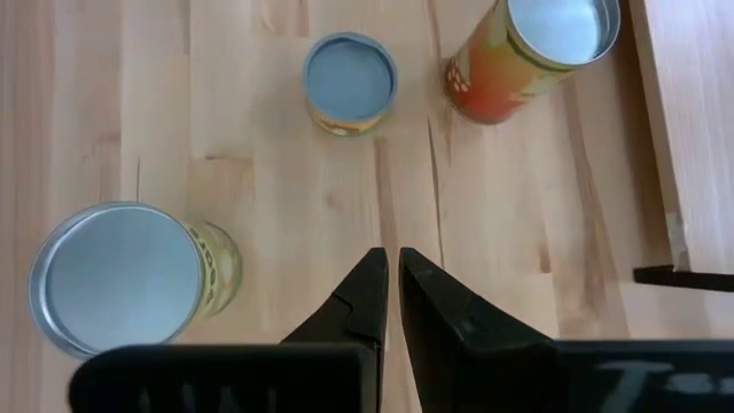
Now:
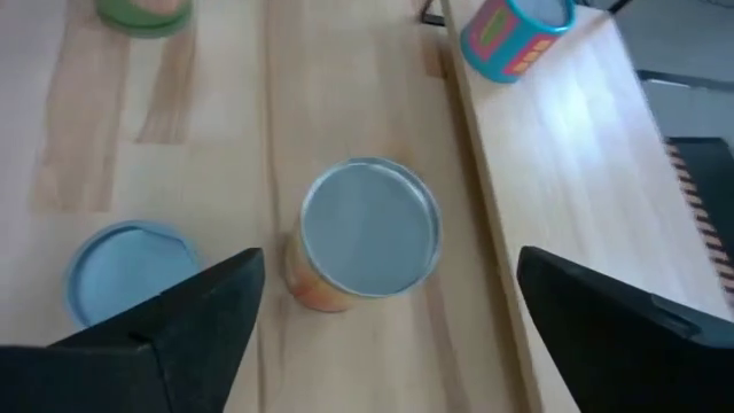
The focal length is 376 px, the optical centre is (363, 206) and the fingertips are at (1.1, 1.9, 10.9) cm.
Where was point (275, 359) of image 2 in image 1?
[444, 154]
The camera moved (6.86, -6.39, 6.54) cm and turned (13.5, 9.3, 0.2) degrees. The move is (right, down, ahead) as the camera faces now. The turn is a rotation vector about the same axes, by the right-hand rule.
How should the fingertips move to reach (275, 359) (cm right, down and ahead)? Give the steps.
In image 1: (444, 154)
Lens distortion: small
With the camera's turn undone = (444, 154) rotated by (-13.5, -9.3, -0.2) degrees = (381, 243)
Parallax in y = 243 - 359 = -116 px
Pixels from centre = 243 - 206 = 37 px
Depth = (focal length · move down - pixels from centre · move ahead) / parallax = (376 · (-6.39) - 37 · 6.54) / (-116) = (-2402.64 - 241.98) / (-116) = -2644.62 / (-116) = 22.8 cm
Right of the camera = (x - centre x) · depth / focal length = (275 - 363) · 22.8 / 376 = -5.3 cm
Down from the camera = (y - centre y) · depth / focal length = (359 - 206) · 22.8 / 376 = 9.3 cm
From the fingertips = (right, down, depth) - fingertips = (-5.3, 9.3, 22.8) - (1.1, 1.9, 10.9) = (-6.4, 7.4, 11.9) cm
If I closed now, would that point be between the fingertips? no
